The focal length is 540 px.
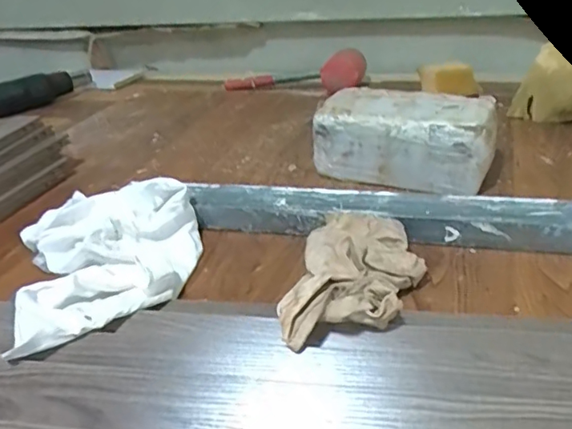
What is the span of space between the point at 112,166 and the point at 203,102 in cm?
30.6

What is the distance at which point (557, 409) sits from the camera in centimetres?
37.4

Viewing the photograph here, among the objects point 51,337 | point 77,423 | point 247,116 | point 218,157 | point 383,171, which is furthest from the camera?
point 247,116

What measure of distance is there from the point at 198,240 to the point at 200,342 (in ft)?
0.668

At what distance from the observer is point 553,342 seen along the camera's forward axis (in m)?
0.425

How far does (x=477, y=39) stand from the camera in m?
1.201

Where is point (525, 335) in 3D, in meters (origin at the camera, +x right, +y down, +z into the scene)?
(0.193, 0.098, 0.434)

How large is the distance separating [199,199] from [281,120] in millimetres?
400

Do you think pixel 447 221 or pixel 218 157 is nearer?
pixel 447 221

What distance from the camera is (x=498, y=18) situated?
114.1cm

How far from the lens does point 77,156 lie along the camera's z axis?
2.925ft

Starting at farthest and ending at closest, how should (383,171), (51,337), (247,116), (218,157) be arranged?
(247,116)
(218,157)
(383,171)
(51,337)

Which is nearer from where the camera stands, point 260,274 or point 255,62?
point 260,274

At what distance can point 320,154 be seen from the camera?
0.771 metres

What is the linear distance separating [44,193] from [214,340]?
501 millimetres

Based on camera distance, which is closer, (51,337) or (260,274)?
(51,337)

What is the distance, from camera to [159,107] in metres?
1.121

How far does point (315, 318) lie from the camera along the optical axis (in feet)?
1.449

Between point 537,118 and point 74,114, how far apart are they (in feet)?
2.981

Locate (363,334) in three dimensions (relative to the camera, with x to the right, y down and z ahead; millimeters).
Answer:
(65, 101, 451)

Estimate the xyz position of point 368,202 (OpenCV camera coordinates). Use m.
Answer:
(0.098, -0.015, 0.638)

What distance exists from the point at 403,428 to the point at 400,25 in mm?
1039

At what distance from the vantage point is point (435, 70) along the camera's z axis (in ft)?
3.325
